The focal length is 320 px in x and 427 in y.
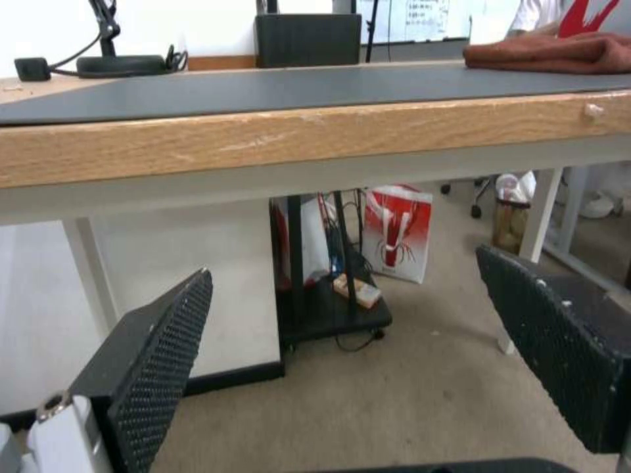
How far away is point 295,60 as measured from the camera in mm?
712

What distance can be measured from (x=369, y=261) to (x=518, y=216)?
649 mm

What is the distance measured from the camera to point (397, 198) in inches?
53.66

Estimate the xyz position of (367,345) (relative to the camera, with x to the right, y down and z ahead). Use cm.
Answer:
(18.7, 29.0, 114.4)

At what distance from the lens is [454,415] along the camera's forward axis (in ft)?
3.13

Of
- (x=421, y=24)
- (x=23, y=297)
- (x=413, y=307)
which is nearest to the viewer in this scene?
(x=23, y=297)

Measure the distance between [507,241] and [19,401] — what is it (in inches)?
71.61

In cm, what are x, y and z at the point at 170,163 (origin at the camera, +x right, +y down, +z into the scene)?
(-8.9, -3.3, 19.7)

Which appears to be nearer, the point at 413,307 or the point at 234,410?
the point at 234,410

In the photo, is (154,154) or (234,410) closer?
(154,154)

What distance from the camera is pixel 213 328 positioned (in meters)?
1.00

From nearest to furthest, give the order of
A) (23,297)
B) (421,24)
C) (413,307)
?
(23,297) < (413,307) < (421,24)

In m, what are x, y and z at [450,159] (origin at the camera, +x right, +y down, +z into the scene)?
(0.099, -0.042, 0.234)

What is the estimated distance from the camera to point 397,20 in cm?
295.3

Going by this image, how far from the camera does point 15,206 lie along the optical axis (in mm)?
203

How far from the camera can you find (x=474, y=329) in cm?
121.7

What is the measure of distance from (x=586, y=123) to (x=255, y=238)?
2.575ft

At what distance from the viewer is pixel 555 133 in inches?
9.09

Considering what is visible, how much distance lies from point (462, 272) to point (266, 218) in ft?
3.24

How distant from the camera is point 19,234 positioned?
790 mm

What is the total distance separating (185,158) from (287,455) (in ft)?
2.61

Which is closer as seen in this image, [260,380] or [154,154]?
[154,154]

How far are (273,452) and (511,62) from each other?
0.82 metres
